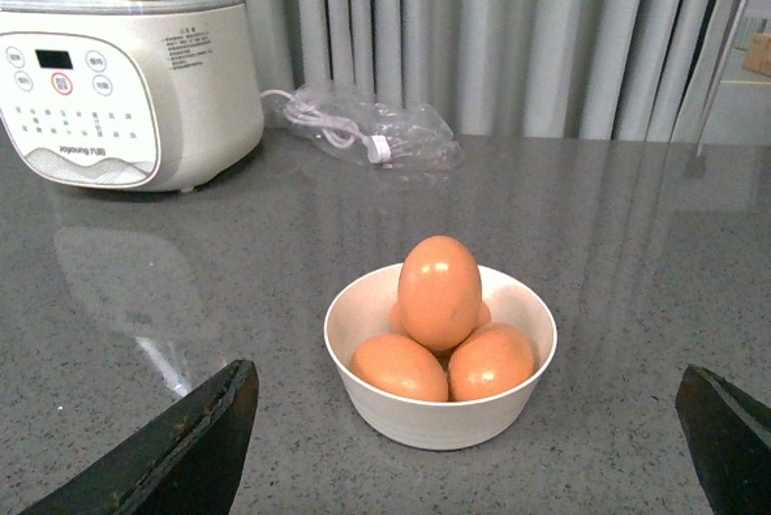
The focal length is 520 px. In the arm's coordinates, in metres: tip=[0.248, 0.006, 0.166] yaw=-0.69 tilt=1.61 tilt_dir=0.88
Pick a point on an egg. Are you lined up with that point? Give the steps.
Egg: pixel (438, 290)
Where the gripper would land if it went straight down: below the image
Offset right in the image ≈ 0.000 m
Offset up in the image ≈ 0.136 m
Image right, in the arm's axes = (cos(yaw), sin(yaw)) = (cos(-0.69), sin(-0.69)) = (0.771, -0.637)
Image up, in the arm's axes = (-sin(yaw), cos(yaw)) = (0.637, 0.771)
Move = offset right × image right + offset up × image up = 0.000 × (0.771, -0.637) + 0.136 × (0.637, 0.771) = (0.087, 0.105) m
Target = tip + move = (0.248, 0.006) + (0.087, 0.105) = (0.335, 0.111) m
Distance to move = √(0.087² + 0.105²) = 0.136 m
Lined up (within 0.02 m)? 0.136 ≥ 0.02, so no
